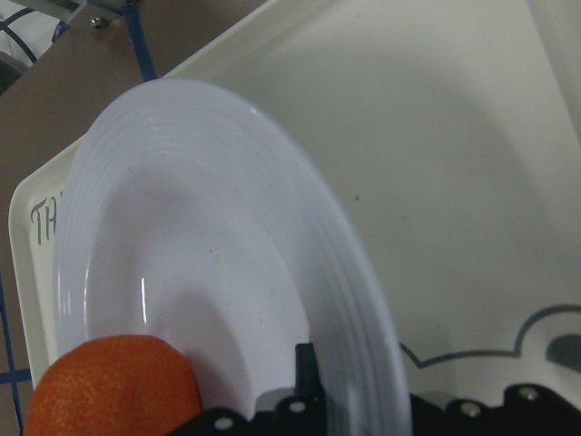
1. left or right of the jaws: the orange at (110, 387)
Left
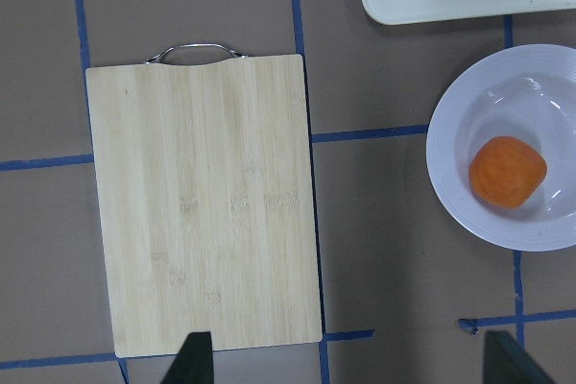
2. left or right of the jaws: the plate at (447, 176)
Right
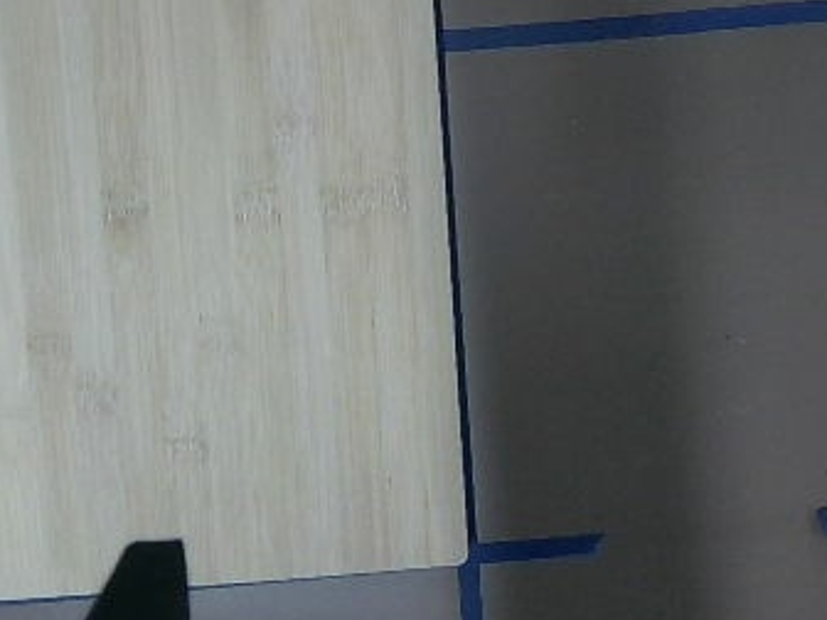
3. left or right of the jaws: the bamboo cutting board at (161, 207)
Left
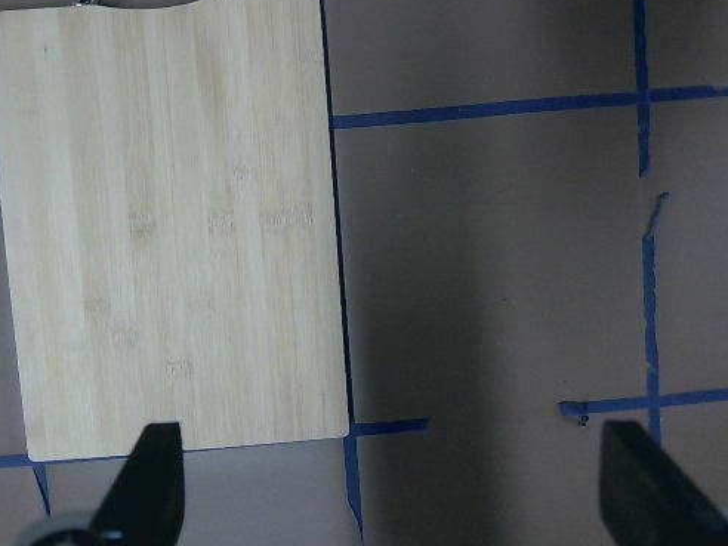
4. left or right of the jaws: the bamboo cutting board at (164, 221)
Left
